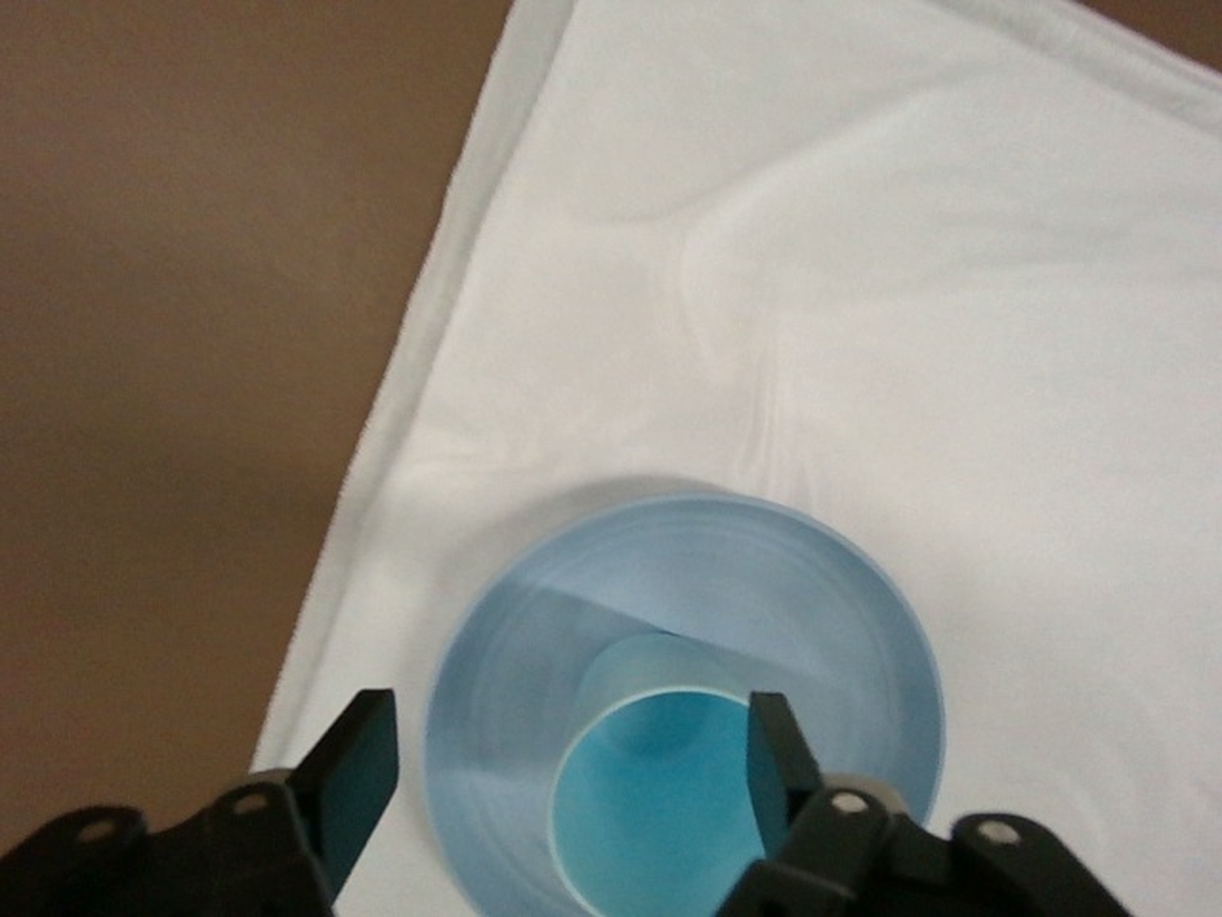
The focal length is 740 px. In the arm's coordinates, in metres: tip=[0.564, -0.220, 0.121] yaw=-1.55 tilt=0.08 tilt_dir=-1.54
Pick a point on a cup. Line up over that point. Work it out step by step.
Cup: at (661, 803)
Going straight down, the gripper lands at: (564, 607)
Offset right in the picture ≈ 0.034 m
Offset up in the picture ≈ -0.071 m
Picture right, in the arm's axes = (cos(yaw), sin(yaw)) = (cos(-1.55), sin(-1.55)) = (0.021, -1.000)
Picture up, in the arm's axes = (-sin(yaw), cos(yaw)) = (1.000, 0.021)
Move = offset right · picture right + offset up · picture up = 0.034 · (0.021, -1.000) + (-0.071) · (1.000, 0.021) = (-0.070, -0.035) m
New position = tip + move = (0.564, -0.220) + (-0.070, -0.035) = (0.494, -0.255) m
Length of the move = √((-0.070)² + (-0.035)²) = 0.078 m
Lined up already (within 0.02 m)? 0.078 ≥ 0.02, so no
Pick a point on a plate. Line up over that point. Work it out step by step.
Plate: at (860, 631)
Going straight down, the gripper lands at: (564, 607)
Offset right in the picture ≈ 0.115 m
Offset up in the picture ≈ -0.015 m
Picture right, in the arm's axes = (cos(yaw), sin(yaw)) = (cos(-1.55), sin(-1.55)) = (0.021, -1.000)
Picture up, in the arm's axes = (-sin(yaw), cos(yaw)) = (1.000, 0.021)
Move = offset right · picture right + offset up · picture up = 0.115 · (0.021, -1.000) + (-0.015) · (1.000, 0.021) = (-0.013, -0.115) m
New position = tip + move = (0.564, -0.220) + (-0.013, -0.115) = (0.551, -0.335) m
Length of the move = √((-0.013)² + (-0.115)²) = 0.116 m
Lined up already (within 0.02 m)? 0.116 ≥ 0.02, so no
